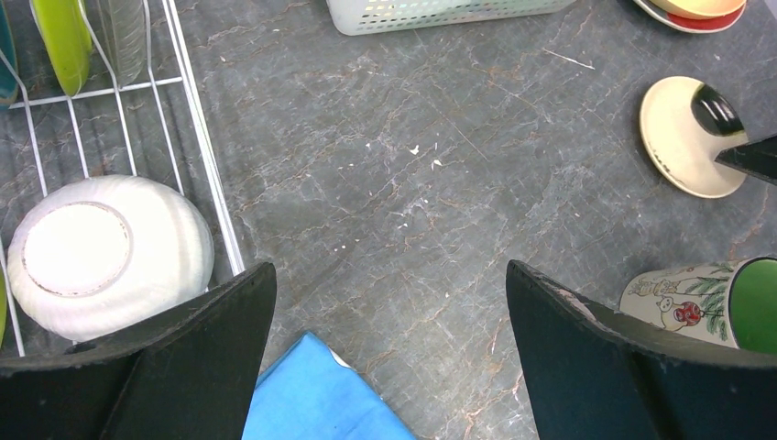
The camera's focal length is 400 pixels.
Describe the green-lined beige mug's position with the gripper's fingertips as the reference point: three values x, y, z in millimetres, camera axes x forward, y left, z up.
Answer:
159, -250, -45
